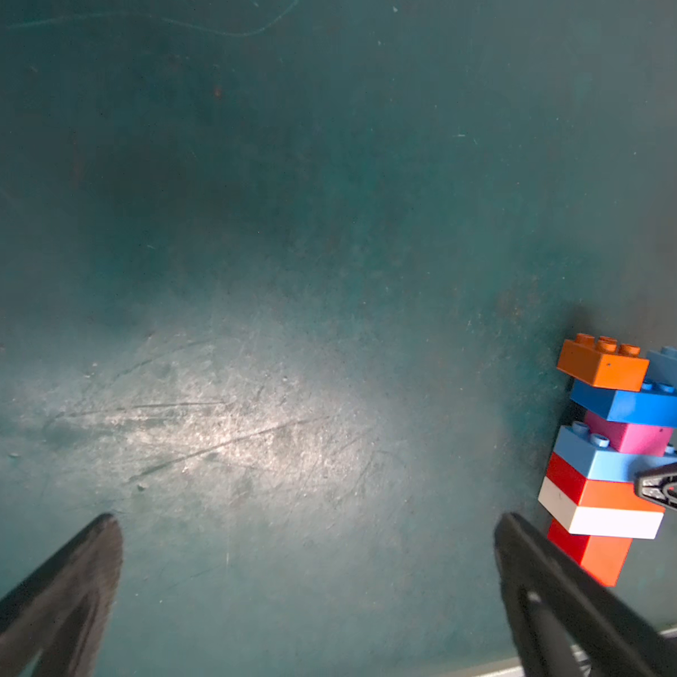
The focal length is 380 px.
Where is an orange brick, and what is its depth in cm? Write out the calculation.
Position in the image: (607, 365)
Endpoints: (595, 386), (611, 338)
Size in pixels = sqrt((611 - 595)**2 + (386 - 338)**2) = 51 px
Real size ~ 2.9 cm
Depth = focal length * real size / size in pixels = 380 * 2.9 / 51 = 21.6 cm
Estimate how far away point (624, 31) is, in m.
0.21
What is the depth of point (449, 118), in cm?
18.1
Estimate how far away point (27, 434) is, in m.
0.14
